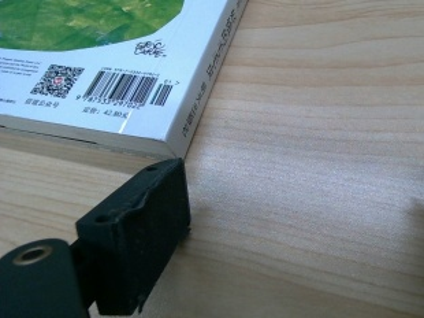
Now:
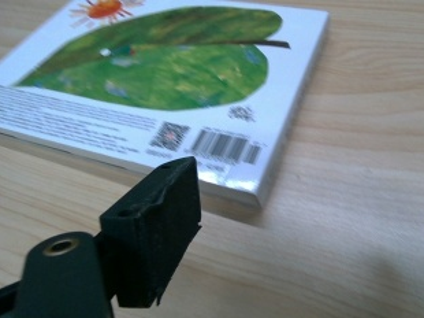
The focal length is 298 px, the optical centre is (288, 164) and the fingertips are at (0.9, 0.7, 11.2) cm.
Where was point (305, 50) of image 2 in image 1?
out of view
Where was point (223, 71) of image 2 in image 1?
[128, 2]
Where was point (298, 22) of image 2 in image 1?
out of view
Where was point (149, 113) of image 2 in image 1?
[32, 55]
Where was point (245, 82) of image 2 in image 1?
[156, 13]
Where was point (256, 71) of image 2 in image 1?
[169, 0]
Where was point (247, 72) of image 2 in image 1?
[158, 1]
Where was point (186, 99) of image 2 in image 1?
[80, 36]
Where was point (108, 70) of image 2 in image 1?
out of view
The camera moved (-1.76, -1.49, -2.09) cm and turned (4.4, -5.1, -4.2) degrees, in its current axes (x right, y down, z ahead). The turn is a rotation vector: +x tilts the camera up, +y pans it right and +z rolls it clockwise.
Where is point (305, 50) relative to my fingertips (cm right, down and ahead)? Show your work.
Same point in image 1: out of view, so can't triangulate
Depth ≈ 16.7 cm
Right of the camera = (x − centre x) × depth ÷ focal length = (305 − 288) × 16.7 ÷ 298 = 1.0 cm
Down from the camera = (y − centre y) × depth ÷ focal length = (50 − 164) × 16.7 ÷ 298 = -6.4 cm
From the fingertips = (right, down, depth) − fingertips = (1.0, -6.4, 16.7) − (0.9, 0.7, 11.2) = (0.1, -7.1, 5.5) cm
Between the fingers? no
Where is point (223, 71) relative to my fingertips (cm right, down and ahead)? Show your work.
Same point in image 1: (128, 2)
Lens distortion: small
Without the rotation = (128, 2) rotated by (-4.4, 5.1, 4.2) degrees = (176, 27)
Shift in x = 176 − 223 = -47 px
Pixels from centre = 176 − 288 = -112 px
Depth = (focal length × move right − pixels from centre × move ahead) ÷ shift = (298 × (-1.76) − (-112) × (-2.09)) ÷ (-47) = (-524.48 − 234.08) ÷ (-47) = -758.56 ÷ (-47) = 16.1 cm
Right of the camera = (x − centre x) × depth ÷ focal length = (223 − 288) × 16.1 ÷ 298 = -3.5 cm
Down from the camera = (y − centre y) × depth ÷ focal length = (71 − 164) × 16.1 ÷ 298 = -5.0 cm
From the fingertips = (right, down, depth) − fingertips = (-3.5, -5.0, 16.1) − (0.9, 0.7, 11.2) = (-4.4, -5.7, 4.9) cm
Between the fingers? no
